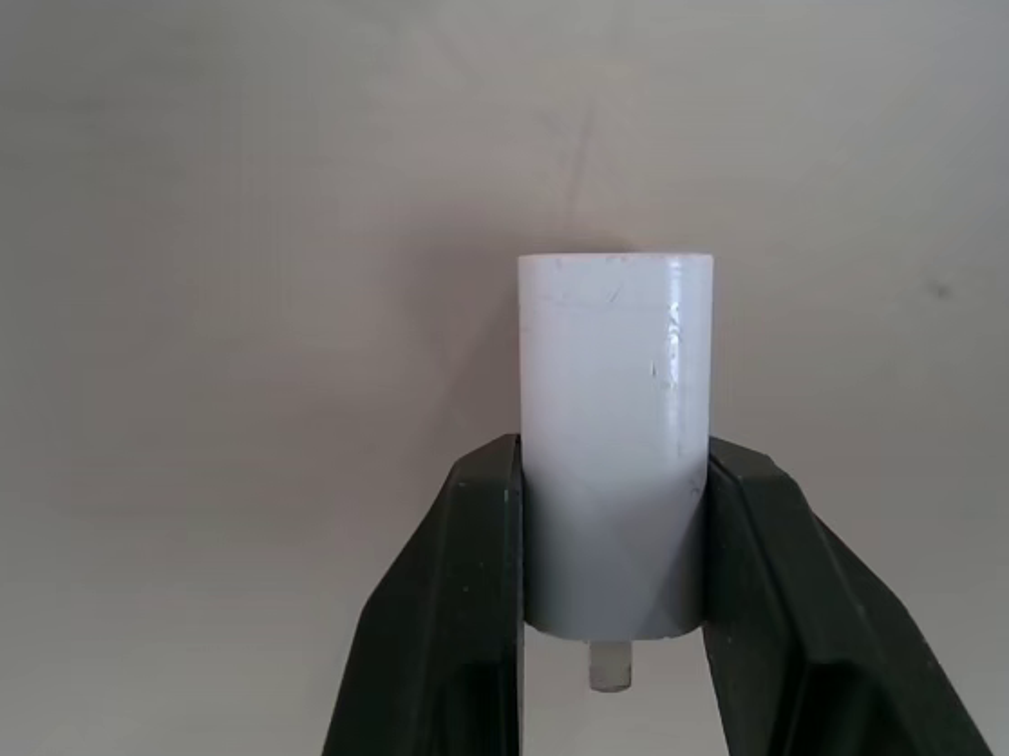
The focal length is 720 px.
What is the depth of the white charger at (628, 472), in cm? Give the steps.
Actual size ≈ 2.2 cm
Opposite edges: (523, 472), (706, 472)
Size in pixels = 706 - 523 = 183 px
Distance from the camera = focal length × actual size / size in pixels = 720 × 2.2 / 183 = 8.7 cm
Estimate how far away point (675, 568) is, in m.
0.09
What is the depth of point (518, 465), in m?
0.09
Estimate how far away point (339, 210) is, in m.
0.10
